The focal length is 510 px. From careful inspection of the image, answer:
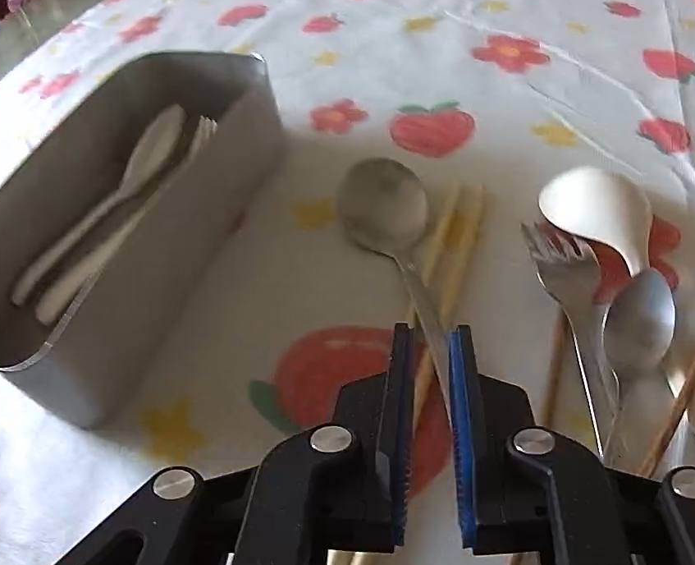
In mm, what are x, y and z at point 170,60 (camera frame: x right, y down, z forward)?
(-118, -136, 287)

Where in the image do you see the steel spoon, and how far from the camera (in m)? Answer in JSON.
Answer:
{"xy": [386, 206], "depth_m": 0.249}

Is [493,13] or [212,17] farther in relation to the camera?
[212,17]

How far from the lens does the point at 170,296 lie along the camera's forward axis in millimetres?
223

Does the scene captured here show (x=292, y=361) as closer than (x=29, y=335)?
Yes

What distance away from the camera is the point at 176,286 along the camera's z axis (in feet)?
0.739

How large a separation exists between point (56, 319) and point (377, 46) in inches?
11.28

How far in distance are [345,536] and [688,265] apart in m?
0.205

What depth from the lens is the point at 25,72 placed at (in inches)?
18.54

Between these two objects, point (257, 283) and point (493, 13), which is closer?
point (257, 283)

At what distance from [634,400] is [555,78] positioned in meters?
0.224

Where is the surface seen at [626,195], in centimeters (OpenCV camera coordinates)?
(12.3, -3.7, 19.8)

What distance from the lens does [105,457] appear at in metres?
0.192

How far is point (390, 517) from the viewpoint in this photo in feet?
0.236

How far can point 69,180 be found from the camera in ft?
0.904

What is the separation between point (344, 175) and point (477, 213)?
7.6 centimetres

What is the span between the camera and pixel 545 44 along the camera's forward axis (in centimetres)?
32.3

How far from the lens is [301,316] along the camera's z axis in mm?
220
